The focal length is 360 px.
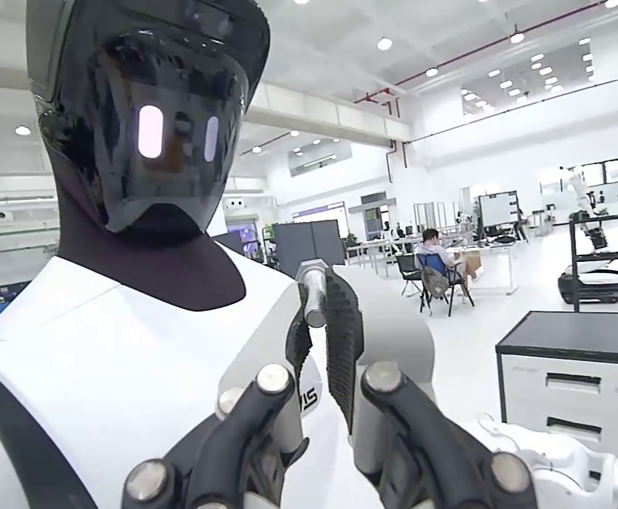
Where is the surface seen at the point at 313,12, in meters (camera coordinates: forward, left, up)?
(4.688, -0.023, 2.997)

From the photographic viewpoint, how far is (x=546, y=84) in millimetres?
5661

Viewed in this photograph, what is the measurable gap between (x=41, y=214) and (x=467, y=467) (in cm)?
683.1

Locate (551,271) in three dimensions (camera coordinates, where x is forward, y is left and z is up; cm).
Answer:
(420.7, -306.1, -21.1)

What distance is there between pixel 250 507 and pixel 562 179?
690.5 cm

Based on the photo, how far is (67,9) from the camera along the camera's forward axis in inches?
9.00

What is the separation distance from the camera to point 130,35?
0.25 metres

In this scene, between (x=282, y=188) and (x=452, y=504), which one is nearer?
(x=452, y=504)

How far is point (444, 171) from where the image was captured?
664.9 centimetres

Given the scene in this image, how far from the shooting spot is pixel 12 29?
3.70 metres

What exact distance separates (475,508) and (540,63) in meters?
7.49

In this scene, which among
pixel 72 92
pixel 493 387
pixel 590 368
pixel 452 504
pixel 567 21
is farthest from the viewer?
pixel 567 21

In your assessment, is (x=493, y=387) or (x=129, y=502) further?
(x=493, y=387)

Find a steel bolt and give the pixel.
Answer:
(313,287)

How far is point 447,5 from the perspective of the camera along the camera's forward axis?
183.19 inches

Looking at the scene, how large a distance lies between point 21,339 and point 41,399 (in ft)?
0.17

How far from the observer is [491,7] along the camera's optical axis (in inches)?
184.97

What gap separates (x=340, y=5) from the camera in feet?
15.05
